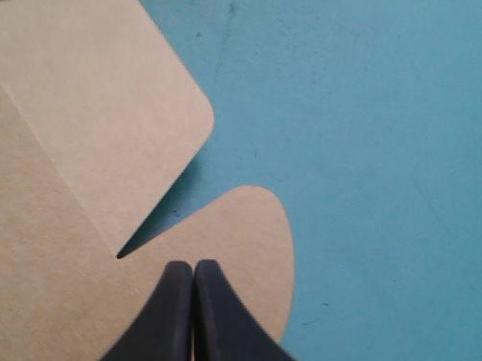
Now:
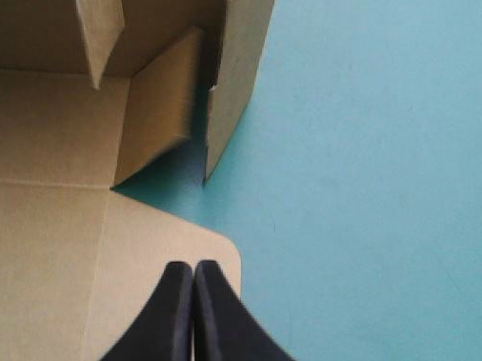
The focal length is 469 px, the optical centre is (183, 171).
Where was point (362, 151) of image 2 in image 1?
[347, 78]
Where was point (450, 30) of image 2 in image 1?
out of view
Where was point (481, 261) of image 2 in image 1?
[458, 188]
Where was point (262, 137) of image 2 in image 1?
[245, 62]
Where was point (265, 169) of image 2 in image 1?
[247, 95]
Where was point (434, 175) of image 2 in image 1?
[418, 103]
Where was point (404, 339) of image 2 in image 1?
[378, 262]
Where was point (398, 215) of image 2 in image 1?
[379, 143]
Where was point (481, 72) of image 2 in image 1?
[471, 0]
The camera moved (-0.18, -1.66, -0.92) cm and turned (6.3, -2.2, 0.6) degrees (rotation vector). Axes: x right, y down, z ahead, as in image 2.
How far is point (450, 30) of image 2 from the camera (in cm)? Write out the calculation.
Match in image 1: out of view, so can't triangulate
Estimated depth ≈ 42.6 cm
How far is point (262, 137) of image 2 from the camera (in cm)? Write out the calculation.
Match in image 1: (245, 62)
Lens distortion: small
Corrected for the turn = (245, 62) rotated by (-6.3, 2.2, -0.6) degrees = (261, 114)
Parallax in y = 114 - 137 = -23 px
Pixels from centre = 114 - 171 = -57 px
Depth = (focal length × move down - pixels from centre × move ahead) / parallax = (469 × (-1.66) - (-57) × (-0.92)) / (-23) = (-778.54 - 52.44) / (-23) = -830.98 / (-23) = 36.1 cm
